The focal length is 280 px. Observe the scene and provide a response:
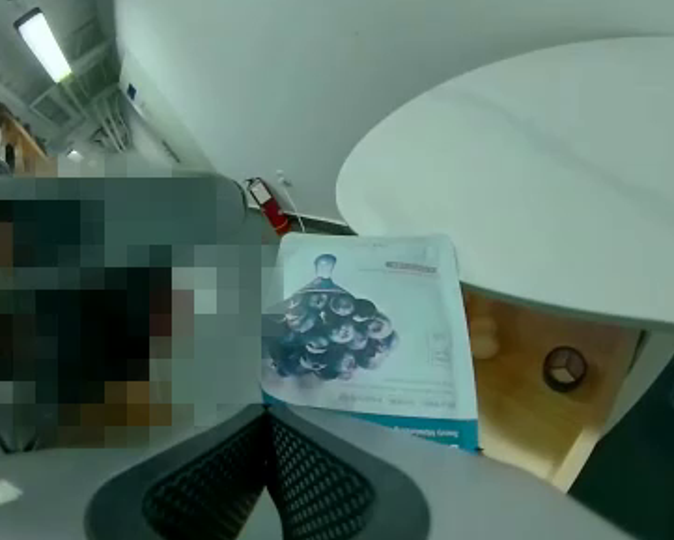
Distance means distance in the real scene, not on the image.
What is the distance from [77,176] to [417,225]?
20.4cm

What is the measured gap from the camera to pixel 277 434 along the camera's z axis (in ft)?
0.302

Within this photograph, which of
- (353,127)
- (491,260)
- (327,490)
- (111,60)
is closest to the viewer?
(327,490)

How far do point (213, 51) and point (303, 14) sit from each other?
0.701m

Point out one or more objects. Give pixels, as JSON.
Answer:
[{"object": "packet", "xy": [374, 322]}, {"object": "drawer", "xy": [557, 378]}]

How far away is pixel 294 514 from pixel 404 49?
0.857 meters

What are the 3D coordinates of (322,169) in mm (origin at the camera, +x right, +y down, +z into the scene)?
(-60, -477, 1298)

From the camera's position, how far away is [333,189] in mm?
1366

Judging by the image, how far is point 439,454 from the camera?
0.075 m

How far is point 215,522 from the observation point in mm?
68

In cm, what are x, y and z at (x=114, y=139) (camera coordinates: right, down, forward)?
(-332.4, -208.8, 323.8)

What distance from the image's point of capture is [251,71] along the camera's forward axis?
1058 millimetres

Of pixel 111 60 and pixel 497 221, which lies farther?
pixel 111 60

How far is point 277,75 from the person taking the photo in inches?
38.63

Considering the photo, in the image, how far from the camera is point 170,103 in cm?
189.6

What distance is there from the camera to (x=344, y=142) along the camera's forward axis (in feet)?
3.474

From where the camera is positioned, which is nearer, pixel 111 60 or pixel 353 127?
pixel 353 127

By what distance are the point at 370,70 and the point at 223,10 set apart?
71.6cm
